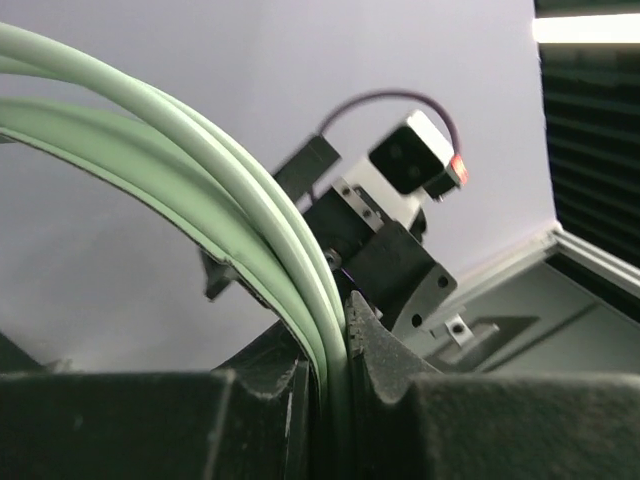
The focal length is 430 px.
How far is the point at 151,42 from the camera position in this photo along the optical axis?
580 mm

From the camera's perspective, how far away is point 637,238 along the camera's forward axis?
7.635 ft

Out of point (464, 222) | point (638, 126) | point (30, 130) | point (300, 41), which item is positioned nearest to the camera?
point (30, 130)

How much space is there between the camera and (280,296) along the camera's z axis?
0.091 m

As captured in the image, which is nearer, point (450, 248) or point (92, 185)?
point (92, 185)

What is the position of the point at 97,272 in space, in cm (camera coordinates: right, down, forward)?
(-34.5, 5.1, 68.4)

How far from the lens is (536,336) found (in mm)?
3204

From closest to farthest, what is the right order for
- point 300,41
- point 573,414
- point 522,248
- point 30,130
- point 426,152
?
point 573,414 → point 30,130 → point 426,152 → point 300,41 → point 522,248

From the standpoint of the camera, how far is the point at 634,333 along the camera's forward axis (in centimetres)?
289.1

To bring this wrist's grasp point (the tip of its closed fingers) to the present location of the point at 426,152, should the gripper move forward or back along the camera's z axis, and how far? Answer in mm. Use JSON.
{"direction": "forward", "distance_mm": 123}

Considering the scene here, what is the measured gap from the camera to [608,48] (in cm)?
190.6

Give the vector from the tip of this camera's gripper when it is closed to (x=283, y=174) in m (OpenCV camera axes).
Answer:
(-0.025, -0.057, 0.104)

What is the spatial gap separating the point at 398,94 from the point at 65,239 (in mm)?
546

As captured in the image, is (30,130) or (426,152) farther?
(426,152)

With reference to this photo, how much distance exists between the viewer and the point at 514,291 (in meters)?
3.622

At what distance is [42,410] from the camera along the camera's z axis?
33 millimetres

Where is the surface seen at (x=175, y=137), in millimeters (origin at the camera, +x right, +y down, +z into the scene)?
(-28, -20, 86)

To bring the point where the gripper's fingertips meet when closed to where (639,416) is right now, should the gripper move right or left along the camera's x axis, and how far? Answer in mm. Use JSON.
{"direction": "right", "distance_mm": 20}

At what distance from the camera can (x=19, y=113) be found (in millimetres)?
85

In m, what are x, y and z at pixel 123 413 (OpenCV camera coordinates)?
(-0.015, 0.013, 0.033)

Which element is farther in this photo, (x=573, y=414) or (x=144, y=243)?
(x=144, y=243)

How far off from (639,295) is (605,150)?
1845mm

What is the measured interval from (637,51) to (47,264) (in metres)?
2.266

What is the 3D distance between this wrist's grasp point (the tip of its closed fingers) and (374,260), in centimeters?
13.4

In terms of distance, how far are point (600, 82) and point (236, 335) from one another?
2173 millimetres

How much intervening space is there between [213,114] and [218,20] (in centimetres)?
12.3
